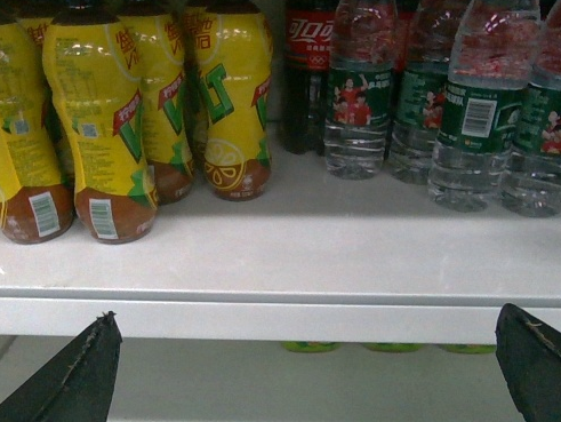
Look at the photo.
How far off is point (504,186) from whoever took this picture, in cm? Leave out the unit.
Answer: 44.5
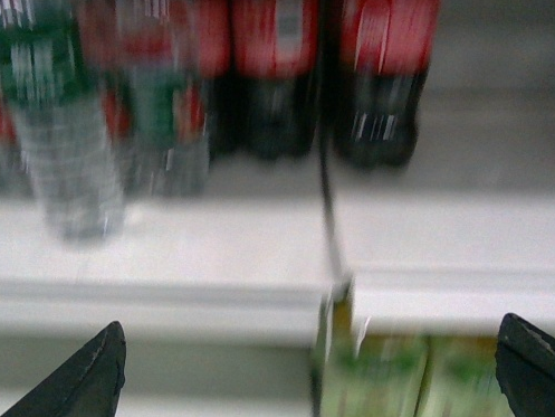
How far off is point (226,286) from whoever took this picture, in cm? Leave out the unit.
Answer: 31.8
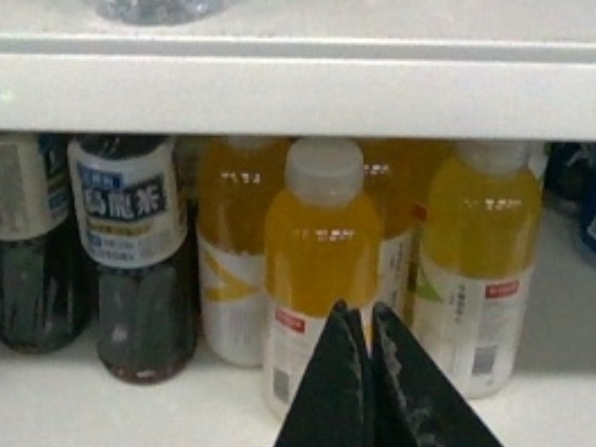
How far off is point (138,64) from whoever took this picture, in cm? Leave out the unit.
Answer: 32.2
